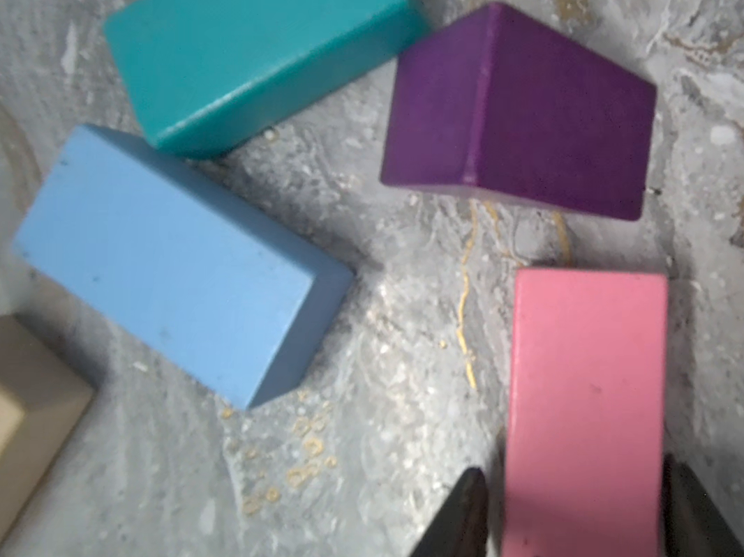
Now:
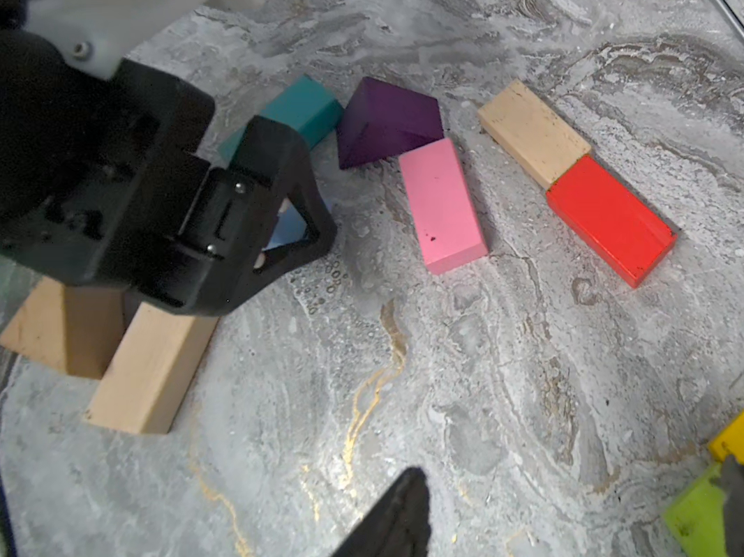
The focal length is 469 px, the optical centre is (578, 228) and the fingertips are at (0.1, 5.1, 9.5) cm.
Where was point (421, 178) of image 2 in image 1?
[560, 385]
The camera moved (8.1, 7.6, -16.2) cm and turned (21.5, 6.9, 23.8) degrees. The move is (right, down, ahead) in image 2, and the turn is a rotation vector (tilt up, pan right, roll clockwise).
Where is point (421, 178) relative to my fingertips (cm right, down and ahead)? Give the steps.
In image 1: (560, 385)
Lens distortion: small
Without the rotation = (560, 385) rotated by (-21.5, -6.9, -23.8) degrees = (616, 622)
Shift in y = 622 - 178 = 444 px
Pixels from centre = 622 - 228 = 394 px
Depth = (focal length · move down - pixels from centre · move ahead) / shift = (469 · 7.6 - 394 · (-16.2)) / 444 = (3564.4 - (-6382.8)) / 444 = 9947.2 / 444 = 22.4 cm
Right of the camera ≈ -7.5 cm
Down from the camera ≈ -2.2 cm
Offset = (right, down, depth) - fingertips = (-7.5, -2.2, 22.4) - (0.1, 5.1, 9.5) = (-7.6, -7.3, 12.9) cm
Between the fingers? no
